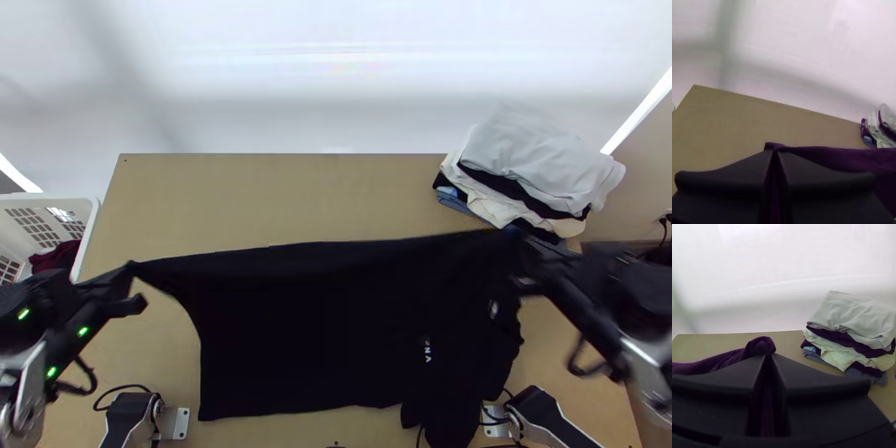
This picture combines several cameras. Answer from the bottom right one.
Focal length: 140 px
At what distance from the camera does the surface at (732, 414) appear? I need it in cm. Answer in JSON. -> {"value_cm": 3.5}
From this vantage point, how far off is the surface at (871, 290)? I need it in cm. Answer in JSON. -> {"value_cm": 56.6}
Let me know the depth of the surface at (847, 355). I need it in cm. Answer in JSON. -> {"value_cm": 42.3}
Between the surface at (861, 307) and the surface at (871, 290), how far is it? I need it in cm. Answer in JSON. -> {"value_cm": 29.0}
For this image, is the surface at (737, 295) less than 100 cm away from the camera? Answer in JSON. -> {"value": true}
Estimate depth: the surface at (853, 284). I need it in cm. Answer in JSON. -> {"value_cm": 55.9}
